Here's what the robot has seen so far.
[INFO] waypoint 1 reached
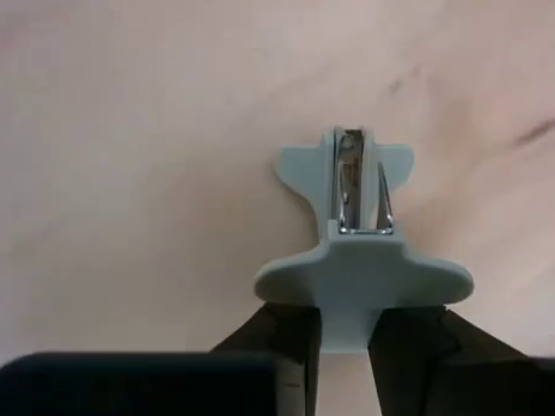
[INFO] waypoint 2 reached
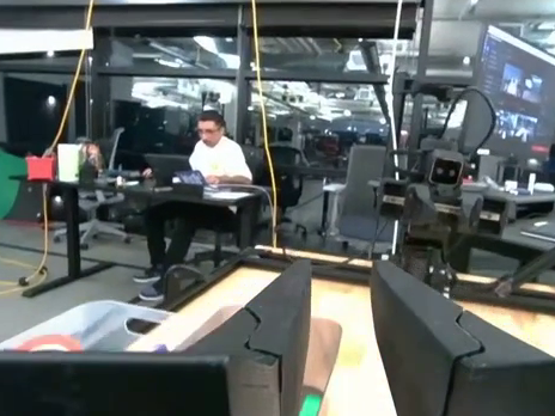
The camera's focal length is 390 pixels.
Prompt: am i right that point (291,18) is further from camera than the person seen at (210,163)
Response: Yes.

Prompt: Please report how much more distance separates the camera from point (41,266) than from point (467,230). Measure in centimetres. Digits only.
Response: 260.6

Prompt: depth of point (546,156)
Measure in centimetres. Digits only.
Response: 139.2

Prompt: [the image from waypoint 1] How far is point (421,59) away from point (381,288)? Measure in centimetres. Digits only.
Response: 8.3

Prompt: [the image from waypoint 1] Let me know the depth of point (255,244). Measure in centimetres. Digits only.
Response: 11.7

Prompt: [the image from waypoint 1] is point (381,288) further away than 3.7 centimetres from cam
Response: Yes.

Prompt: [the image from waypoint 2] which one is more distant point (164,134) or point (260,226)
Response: point (164,134)

